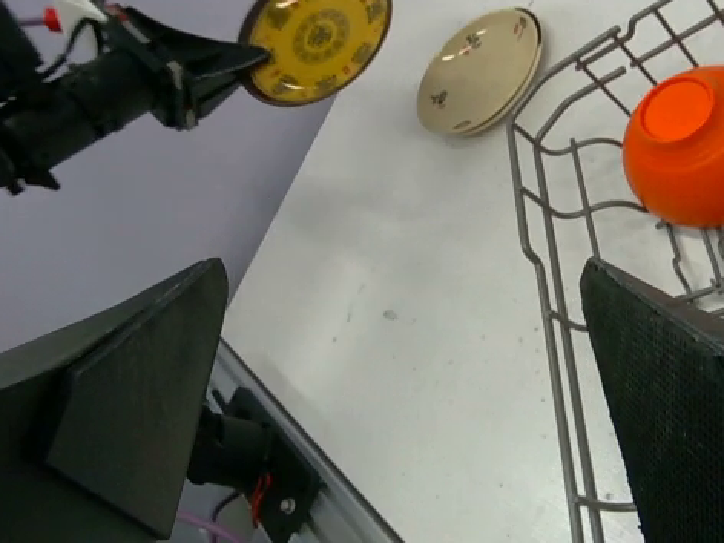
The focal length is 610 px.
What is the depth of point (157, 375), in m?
0.11
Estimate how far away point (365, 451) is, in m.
0.52
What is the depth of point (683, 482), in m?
0.09
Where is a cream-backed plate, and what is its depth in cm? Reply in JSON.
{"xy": [476, 78], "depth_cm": 63.1}
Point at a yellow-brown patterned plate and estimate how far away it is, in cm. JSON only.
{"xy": [322, 17], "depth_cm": 50.9}
